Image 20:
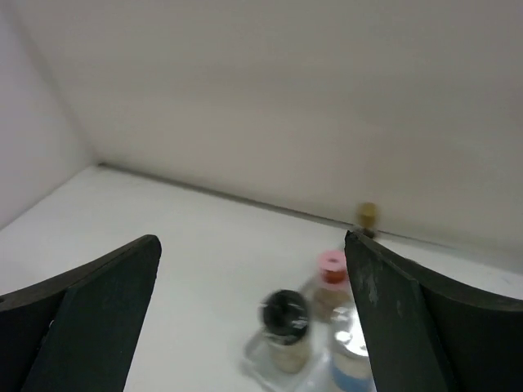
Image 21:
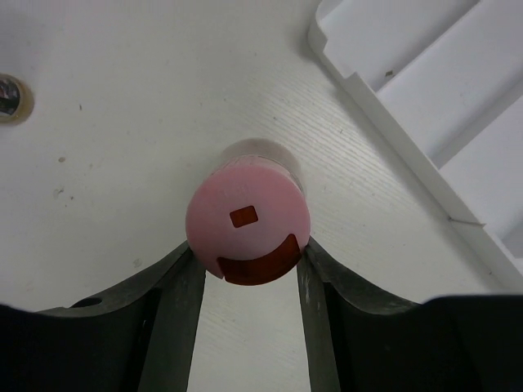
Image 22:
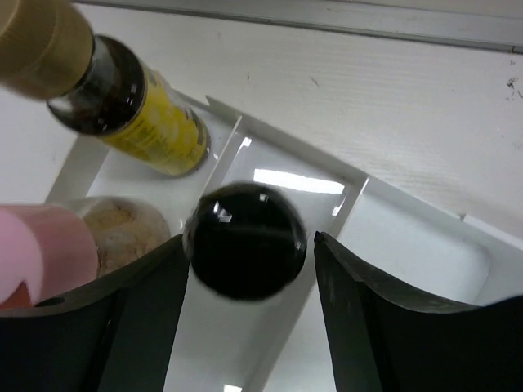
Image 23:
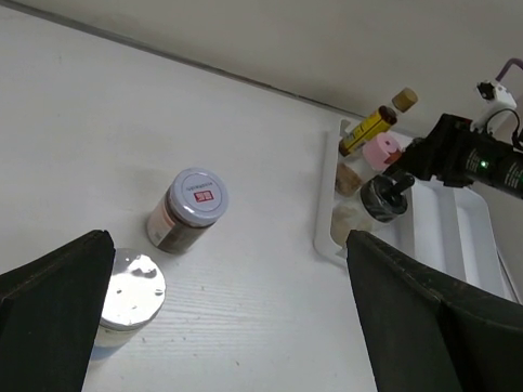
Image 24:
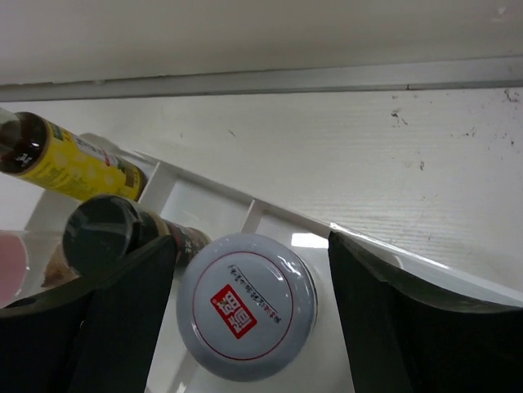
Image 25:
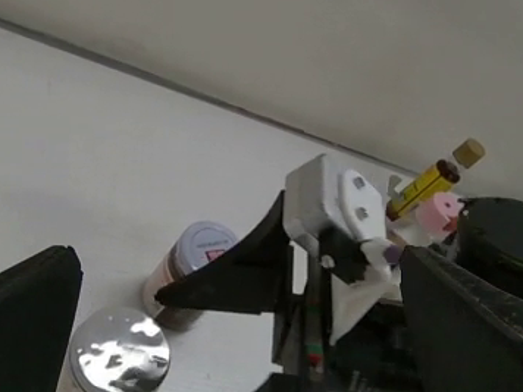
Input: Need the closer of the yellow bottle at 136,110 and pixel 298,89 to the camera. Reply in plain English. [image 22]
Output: The yellow bottle at 136,110, I think.
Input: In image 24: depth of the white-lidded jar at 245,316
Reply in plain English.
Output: Approximately 13.6 cm.
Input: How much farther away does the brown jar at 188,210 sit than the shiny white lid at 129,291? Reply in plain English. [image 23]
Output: Approximately 12.2 cm.
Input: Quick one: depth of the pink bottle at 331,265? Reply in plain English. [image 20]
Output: About 42.5 cm from the camera.
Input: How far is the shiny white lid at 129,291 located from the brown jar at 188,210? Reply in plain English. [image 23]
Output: ~13.4 cm
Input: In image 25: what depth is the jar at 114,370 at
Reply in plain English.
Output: Estimated at 31.8 cm.
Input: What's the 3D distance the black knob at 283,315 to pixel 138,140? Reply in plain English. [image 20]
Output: About 56.7 cm apart.
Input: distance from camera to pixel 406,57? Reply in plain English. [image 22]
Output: About 21.8 cm.
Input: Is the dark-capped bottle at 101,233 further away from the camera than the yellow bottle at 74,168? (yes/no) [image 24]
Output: no
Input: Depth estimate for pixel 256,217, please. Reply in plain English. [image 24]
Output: About 23.5 cm.
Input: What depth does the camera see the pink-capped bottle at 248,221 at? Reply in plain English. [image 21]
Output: Roughly 11.7 cm from the viewpoint.
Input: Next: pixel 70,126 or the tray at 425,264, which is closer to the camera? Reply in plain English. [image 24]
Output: The tray at 425,264 is closer.
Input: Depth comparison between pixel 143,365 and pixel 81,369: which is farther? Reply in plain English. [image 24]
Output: Pixel 143,365, it's more distant.
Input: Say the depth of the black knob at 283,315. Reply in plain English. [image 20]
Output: Close to 37.4 cm.
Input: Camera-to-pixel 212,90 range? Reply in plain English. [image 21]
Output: Roughly 27.7 cm.
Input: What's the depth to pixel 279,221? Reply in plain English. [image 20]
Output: Close to 65.1 cm.
